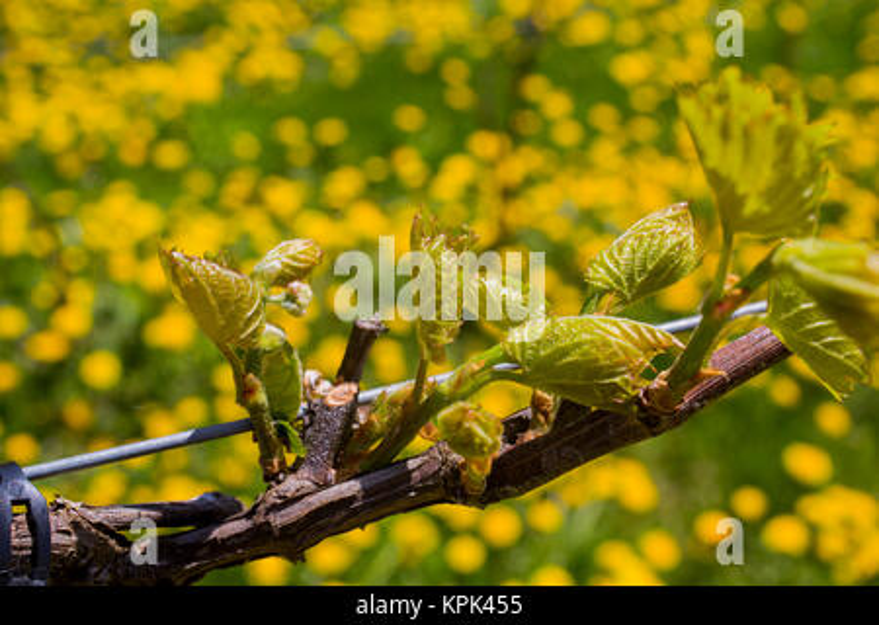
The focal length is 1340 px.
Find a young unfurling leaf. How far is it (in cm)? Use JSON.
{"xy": [586, 356], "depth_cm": 30.2}
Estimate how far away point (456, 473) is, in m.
0.33
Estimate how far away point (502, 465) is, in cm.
32.8
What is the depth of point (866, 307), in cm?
26.8
